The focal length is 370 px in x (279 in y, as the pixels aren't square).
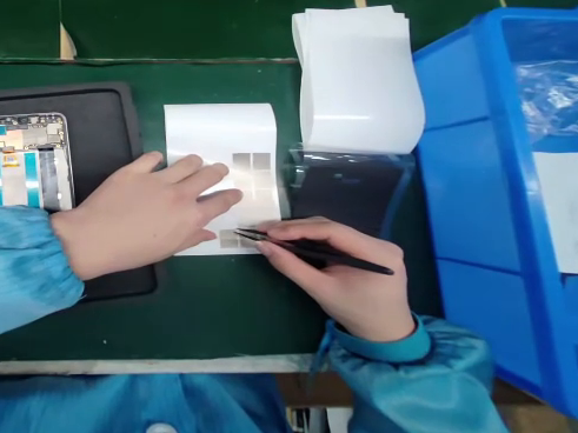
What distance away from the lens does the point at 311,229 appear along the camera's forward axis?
1.068 ft

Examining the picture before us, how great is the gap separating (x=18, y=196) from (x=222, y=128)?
199 millimetres

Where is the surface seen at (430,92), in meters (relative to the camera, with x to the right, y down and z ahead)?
(0.122, -0.149, 0.391)

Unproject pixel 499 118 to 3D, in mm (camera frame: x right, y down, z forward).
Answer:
(144, -99, 345)

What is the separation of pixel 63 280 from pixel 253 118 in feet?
0.796

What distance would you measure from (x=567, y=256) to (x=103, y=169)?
0.422 metres

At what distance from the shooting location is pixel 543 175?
1.558ft

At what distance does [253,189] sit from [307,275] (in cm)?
10.0

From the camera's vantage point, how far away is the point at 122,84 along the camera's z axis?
28.2cm

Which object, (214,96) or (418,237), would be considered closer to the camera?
(214,96)

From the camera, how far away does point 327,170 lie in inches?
14.40

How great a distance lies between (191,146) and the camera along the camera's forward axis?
13.12 inches

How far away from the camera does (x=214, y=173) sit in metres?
0.301

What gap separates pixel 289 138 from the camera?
1.234 ft

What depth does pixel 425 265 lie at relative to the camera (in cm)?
45.2

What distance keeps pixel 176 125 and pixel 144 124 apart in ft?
0.102

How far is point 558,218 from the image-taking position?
18.91 inches

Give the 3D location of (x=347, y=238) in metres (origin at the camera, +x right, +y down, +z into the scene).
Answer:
(0.037, 0.018, 0.323)

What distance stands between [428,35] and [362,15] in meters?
0.072
